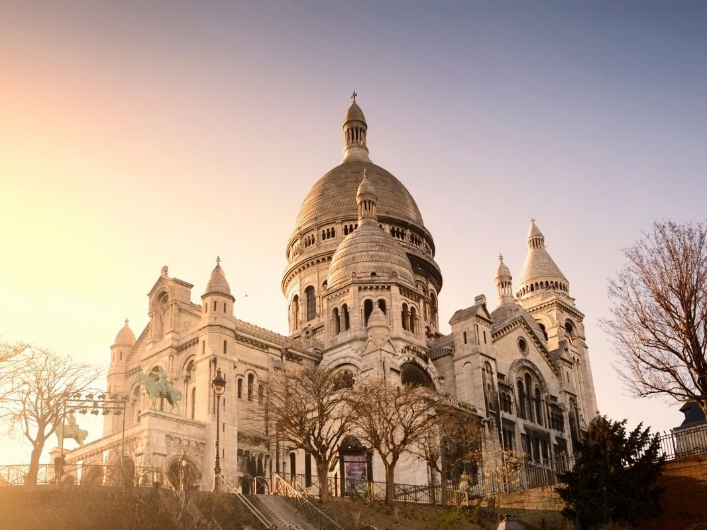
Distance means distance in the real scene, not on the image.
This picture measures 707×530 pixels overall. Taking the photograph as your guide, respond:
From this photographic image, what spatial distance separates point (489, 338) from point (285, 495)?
2763cm

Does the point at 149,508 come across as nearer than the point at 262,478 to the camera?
Yes

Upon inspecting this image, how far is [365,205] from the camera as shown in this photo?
6924 centimetres

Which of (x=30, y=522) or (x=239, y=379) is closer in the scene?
(x=30, y=522)

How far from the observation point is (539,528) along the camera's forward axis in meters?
36.7

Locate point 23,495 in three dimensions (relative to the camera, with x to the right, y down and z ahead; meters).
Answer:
(-12.66, 8.86, 31.75)

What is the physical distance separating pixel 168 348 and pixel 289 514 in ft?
84.2

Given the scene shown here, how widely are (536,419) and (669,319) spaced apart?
29817 mm

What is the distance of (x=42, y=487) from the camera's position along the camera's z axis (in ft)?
112

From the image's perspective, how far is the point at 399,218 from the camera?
254 ft

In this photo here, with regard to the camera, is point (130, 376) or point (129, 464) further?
point (130, 376)

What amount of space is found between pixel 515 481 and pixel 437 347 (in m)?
16.8

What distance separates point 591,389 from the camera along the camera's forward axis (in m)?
75.4

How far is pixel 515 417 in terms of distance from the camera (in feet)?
196

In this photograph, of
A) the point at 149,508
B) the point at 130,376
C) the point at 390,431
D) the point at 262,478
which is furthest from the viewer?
the point at 130,376

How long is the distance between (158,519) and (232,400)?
92.7 ft

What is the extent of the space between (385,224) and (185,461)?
3531 cm

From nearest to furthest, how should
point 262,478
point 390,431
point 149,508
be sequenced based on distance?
point 149,508 < point 390,431 < point 262,478

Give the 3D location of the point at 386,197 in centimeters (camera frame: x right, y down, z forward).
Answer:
(319, -653, 7889)

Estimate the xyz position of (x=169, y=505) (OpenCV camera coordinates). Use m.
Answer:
(-5.88, 7.67, 26.33)

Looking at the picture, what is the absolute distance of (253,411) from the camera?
2077 inches

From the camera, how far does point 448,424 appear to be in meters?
46.1

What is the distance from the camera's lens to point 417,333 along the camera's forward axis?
6020 centimetres
